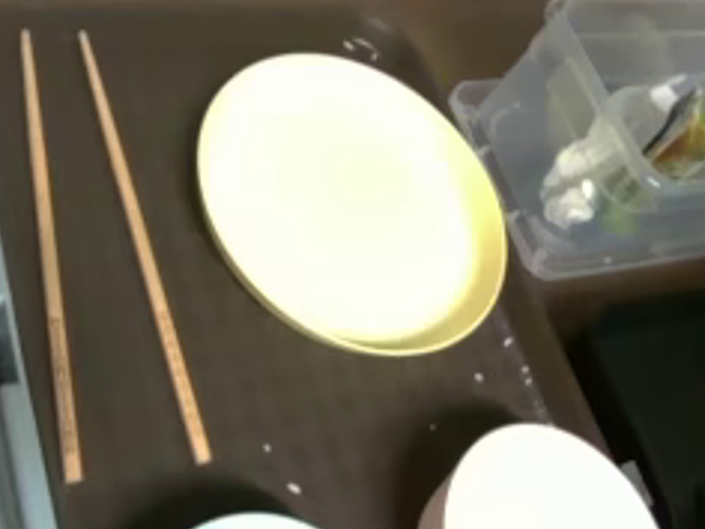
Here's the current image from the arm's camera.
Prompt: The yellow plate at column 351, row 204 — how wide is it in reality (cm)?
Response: 18.4 centimeters wide.

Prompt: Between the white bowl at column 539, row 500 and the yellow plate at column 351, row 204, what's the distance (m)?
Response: It comes to 0.178 meters.

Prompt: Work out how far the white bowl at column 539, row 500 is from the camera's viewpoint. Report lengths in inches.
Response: Somewhere near 18.1 inches.

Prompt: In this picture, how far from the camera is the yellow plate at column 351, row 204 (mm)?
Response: It's about 540 millimeters away.

